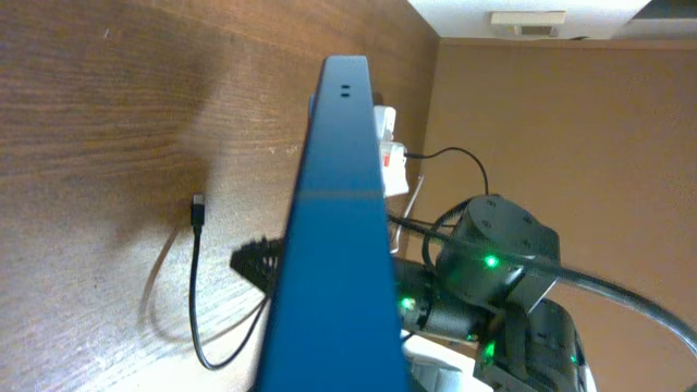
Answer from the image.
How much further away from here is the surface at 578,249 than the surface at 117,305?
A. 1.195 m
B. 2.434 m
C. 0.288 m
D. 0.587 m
D

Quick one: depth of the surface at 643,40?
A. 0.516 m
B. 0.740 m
B

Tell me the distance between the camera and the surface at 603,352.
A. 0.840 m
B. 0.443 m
A

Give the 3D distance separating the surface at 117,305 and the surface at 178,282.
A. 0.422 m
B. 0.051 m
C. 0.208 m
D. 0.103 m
B

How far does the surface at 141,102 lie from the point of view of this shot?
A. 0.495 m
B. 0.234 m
B

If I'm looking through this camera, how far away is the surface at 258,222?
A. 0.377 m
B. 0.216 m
A

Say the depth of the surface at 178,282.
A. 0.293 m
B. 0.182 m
A

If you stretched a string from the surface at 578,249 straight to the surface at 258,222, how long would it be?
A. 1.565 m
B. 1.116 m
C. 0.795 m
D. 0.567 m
C

